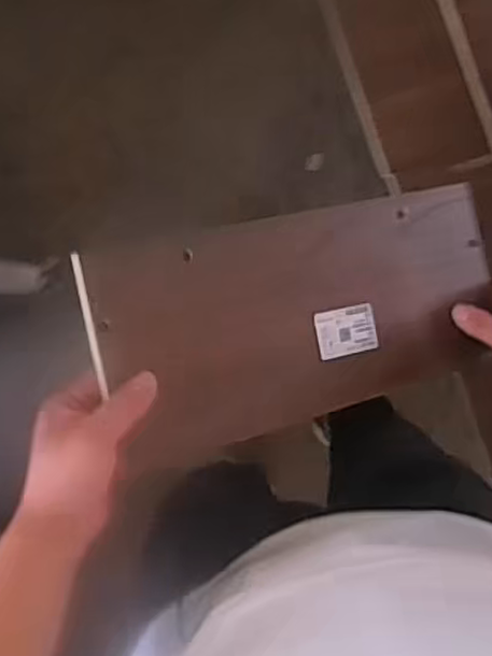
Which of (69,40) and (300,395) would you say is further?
(69,40)

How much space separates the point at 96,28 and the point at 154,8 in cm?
11.8

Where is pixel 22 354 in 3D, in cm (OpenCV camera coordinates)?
(-43.5, 4.9, 141.0)

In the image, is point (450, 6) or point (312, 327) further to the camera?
point (450, 6)

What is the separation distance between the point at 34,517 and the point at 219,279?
23.8 centimetres

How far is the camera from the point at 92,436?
539 millimetres

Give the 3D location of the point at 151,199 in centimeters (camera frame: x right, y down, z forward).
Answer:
(-18.8, -25.6, 142.3)

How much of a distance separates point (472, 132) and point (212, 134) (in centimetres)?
63.3

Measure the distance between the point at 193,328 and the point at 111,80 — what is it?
915 millimetres

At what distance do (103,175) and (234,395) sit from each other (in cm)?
89.4

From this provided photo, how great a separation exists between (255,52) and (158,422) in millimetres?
986

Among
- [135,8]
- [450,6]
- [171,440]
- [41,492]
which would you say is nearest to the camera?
[41,492]

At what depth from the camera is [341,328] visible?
0.645m

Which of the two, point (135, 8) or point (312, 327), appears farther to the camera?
point (135, 8)

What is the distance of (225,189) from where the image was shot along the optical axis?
143.7 cm

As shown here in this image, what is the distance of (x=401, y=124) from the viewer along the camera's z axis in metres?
0.928

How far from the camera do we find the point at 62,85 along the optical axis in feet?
4.480

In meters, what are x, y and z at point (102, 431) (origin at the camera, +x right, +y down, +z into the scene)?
(-0.105, 0.075, 0.541)

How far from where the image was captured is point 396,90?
0.917 metres

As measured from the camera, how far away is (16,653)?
492mm

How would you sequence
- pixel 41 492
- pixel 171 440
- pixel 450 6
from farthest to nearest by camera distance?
pixel 450 6, pixel 171 440, pixel 41 492

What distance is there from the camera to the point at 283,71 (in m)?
1.387

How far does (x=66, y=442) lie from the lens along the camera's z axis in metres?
0.537
